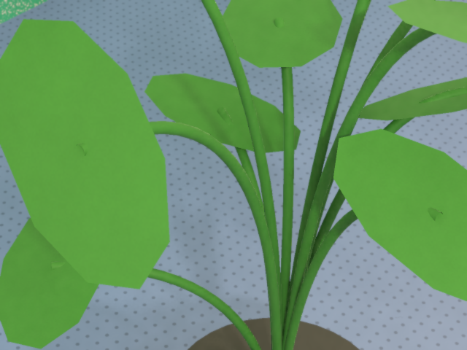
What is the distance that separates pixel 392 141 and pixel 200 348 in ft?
0.594

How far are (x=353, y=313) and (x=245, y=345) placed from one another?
0.522 feet

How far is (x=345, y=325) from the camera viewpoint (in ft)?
2.020

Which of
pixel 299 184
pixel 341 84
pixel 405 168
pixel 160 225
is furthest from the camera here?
pixel 299 184

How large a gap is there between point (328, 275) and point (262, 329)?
169mm

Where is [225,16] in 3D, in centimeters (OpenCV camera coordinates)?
(-0.3, -6.2, 39.5)

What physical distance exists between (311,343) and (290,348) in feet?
0.192

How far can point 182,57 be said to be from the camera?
33.28 inches

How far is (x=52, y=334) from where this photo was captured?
0.355 meters

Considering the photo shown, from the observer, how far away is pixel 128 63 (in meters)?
0.836

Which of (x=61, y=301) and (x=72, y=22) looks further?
(x=61, y=301)

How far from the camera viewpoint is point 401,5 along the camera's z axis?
0.286 metres

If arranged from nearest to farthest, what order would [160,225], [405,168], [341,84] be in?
[160,225] → [405,168] → [341,84]

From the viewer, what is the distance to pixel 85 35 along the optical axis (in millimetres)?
280

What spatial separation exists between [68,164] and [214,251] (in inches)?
15.28

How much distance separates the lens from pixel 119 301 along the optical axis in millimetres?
626

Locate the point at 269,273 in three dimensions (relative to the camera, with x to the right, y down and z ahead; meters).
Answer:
(0.014, 0.038, 0.390)

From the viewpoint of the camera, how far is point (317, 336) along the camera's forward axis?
48.5 centimetres

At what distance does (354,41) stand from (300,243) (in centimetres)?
8.9

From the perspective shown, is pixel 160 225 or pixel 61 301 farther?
pixel 61 301

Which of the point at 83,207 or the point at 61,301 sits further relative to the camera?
the point at 61,301

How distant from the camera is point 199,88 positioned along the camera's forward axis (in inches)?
17.95

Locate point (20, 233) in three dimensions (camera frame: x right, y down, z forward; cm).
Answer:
(-8.5, 2.4, 40.6)
